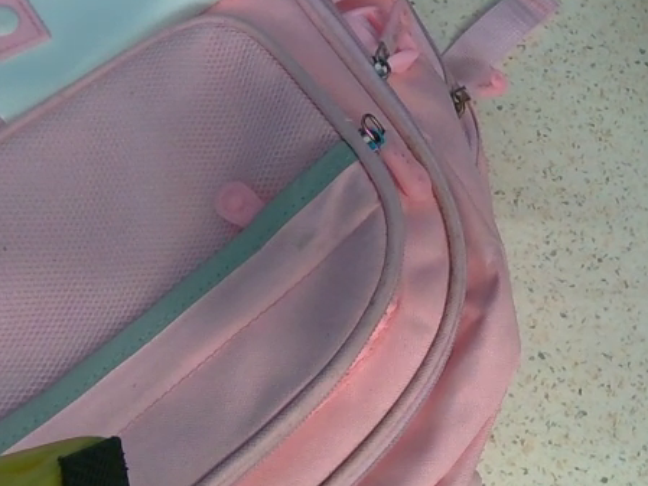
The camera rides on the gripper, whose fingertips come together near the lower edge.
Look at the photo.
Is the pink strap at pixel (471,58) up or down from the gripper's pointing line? Move the gripper up.
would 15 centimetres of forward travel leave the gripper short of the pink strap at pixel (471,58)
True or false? True.
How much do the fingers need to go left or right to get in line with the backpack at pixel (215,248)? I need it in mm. Roughly 65 millimetres to the left.
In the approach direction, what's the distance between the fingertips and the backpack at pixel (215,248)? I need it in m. Approximately 0.114 metres.
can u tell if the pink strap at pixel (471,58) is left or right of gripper The pink strap at pixel (471,58)? right.
